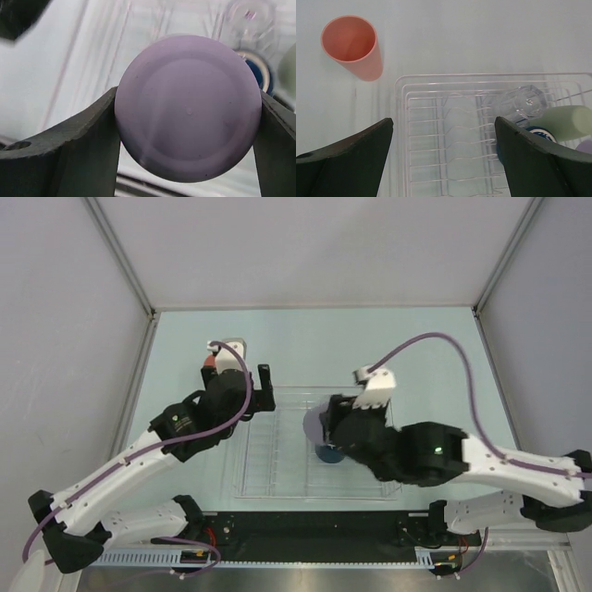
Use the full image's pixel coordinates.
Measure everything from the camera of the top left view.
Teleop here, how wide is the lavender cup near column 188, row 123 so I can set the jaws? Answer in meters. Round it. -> roughly 0.06 m
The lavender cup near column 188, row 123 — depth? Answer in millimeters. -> About 112 mm.
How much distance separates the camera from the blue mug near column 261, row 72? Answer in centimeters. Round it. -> 33 cm.
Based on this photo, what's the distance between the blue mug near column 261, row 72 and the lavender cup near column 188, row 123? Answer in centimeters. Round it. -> I'd say 24 cm.
